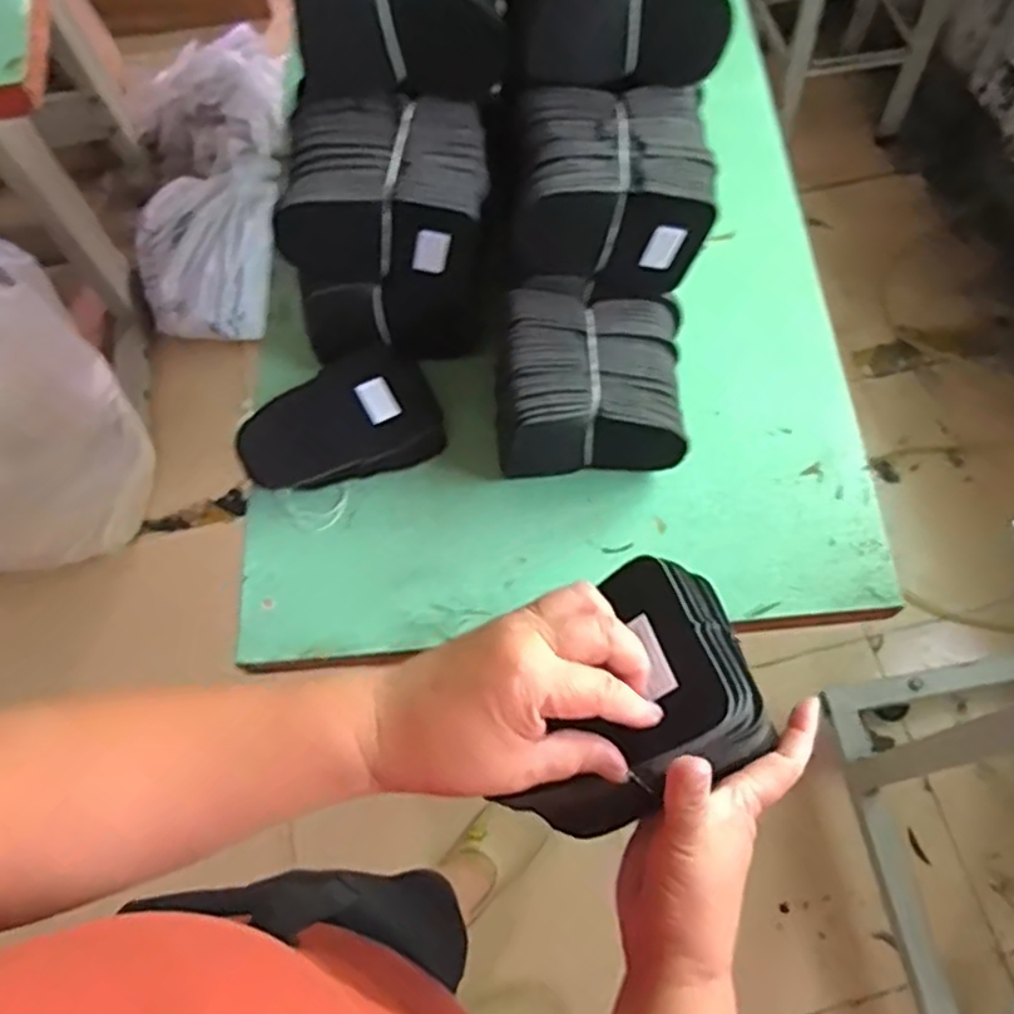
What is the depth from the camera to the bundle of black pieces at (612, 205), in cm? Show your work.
Edge pixels: (612, 92), (612, 296)
Real size across the line of sight ≈ 16.2 cm
Apparent size = 296 - 92 = 204 px
Focal length ≈ 800 px
Distance = focal length * real size / apparent size = 800 * 16.2 / 204 = 63.5 cm
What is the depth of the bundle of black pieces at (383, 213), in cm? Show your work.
Edge pixels: (403, 96), (403, 354)
Real size across the line of sight ≈ 21.2 cm
Apparent size = 354 - 96 = 258 px
Distance = focal length * real size / apparent size = 800 * 21.2 / 258 = 65.7 cm
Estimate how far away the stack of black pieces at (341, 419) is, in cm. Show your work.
Edge pixels: (238, 458), (433, 392)
Real size across the line of sight ≈ 17.6 cm
Apparent size = sqrt((433 - 238)^2 + (458 - 392)^2) = 206 px
Distance = focal length * real size / apparent size = 800 * 17.6 / 206 = 68.3 cm
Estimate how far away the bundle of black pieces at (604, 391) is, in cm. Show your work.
Edge pixels: (572, 280), (571, 473)
Real size across the line of sight ≈ 16.0 cm
Apparent size = sqrt((572 - 571)^2 + (473 - 280)^2) = 193 px
Distance = focal length * real size / apparent size = 800 * 16.0 / 193 = 66.3 cm
